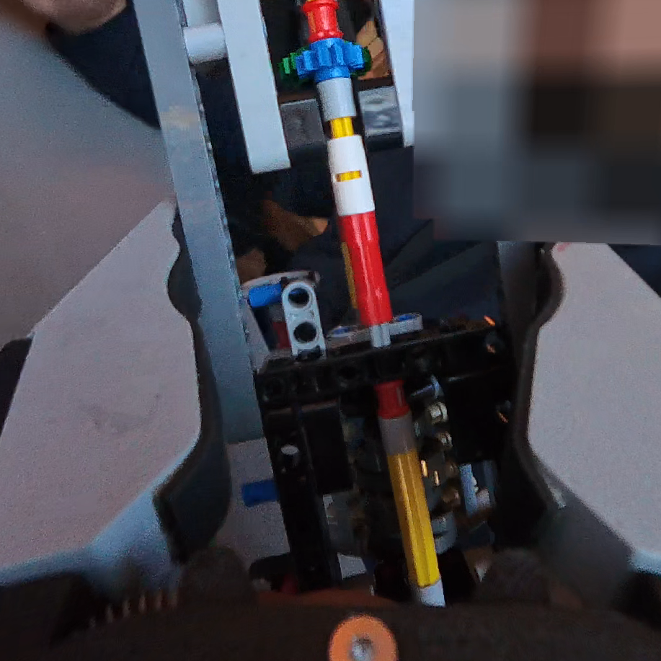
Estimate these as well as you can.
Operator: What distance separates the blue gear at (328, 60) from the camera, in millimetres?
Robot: ~110 millimetres.
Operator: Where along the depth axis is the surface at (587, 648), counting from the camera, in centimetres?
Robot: ~5.3 centimetres.
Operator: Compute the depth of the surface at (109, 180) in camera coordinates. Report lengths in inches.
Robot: ~14.5 inches.
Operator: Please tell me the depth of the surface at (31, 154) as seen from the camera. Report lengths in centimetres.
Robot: ~31.7 centimetres.
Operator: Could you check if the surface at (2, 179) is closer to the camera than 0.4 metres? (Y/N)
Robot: Y.
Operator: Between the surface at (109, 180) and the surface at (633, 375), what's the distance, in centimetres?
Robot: ~35.6 centimetres.
